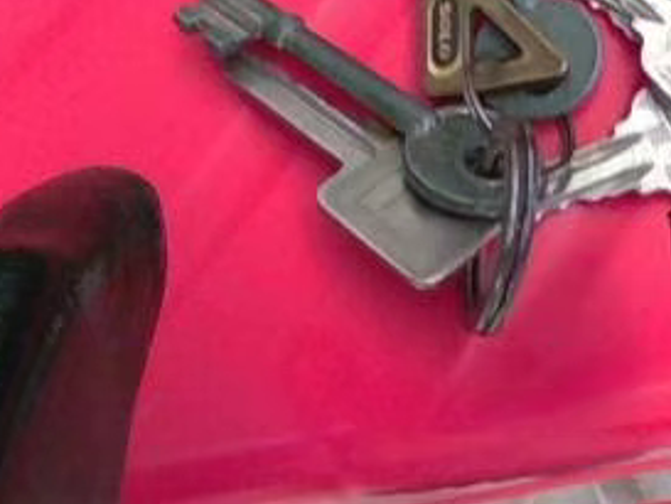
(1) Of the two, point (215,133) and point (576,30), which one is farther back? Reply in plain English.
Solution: Between point (215,133) and point (576,30), the one lying at greater depth is point (215,133).
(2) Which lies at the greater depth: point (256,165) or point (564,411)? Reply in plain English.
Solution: Between point (564,411) and point (256,165), the one that lies farther from the camera is point (256,165).
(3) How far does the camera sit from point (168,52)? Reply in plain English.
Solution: The camera sees point (168,52) at a depth of 0.160 metres.
